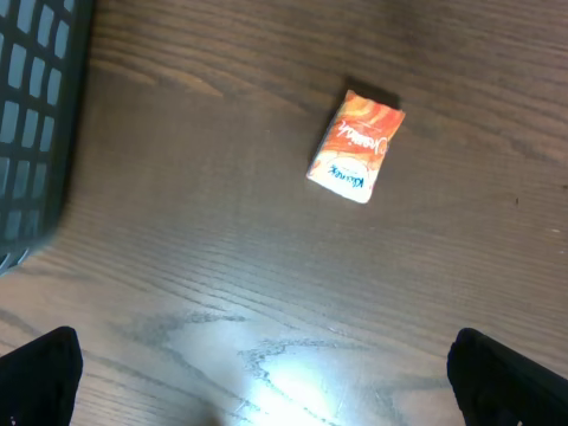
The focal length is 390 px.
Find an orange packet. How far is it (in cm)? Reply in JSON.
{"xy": [367, 122], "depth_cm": 28.4}
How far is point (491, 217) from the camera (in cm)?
30.9
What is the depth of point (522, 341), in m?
0.309
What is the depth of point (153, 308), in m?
0.339
